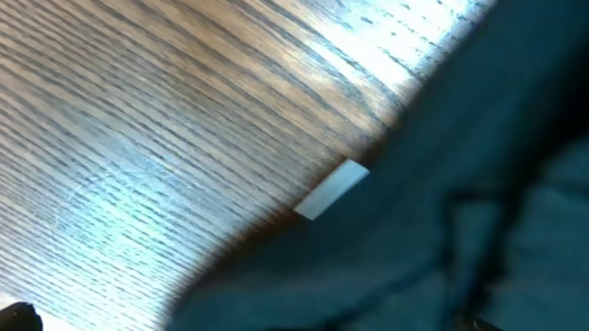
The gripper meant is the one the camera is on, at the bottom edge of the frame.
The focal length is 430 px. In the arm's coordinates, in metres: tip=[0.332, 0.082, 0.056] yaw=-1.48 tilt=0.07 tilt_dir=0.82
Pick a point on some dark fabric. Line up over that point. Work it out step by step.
Dark fabric: pixel (495, 224)
Going straight down, the gripper lands at: (250, 201)
Error right in the image ~ 0.091 m
Error up in the image ~ -0.007 m
Image right, in the arm's axes = (cos(yaw), sin(yaw)) = (cos(-1.48), sin(-1.48)) = (0.091, -0.996)
Image up, in the arm's axes = (-sin(yaw), cos(yaw)) = (0.996, 0.091)
Move = error right * image right + error up * image up = 0.091 * (0.091, -0.996) + (-0.007) * (0.996, 0.091) = (0.001, -0.091) m
Goal = tip + move = (0.332, 0.082) + (0.001, -0.091) = (0.333, -0.009) m
Distance to move = sqrt(0.001**2 + (-0.091)**2) = 0.091 m
Lined up to begin with (within 0.02 m)? 0.091 >= 0.02, so no
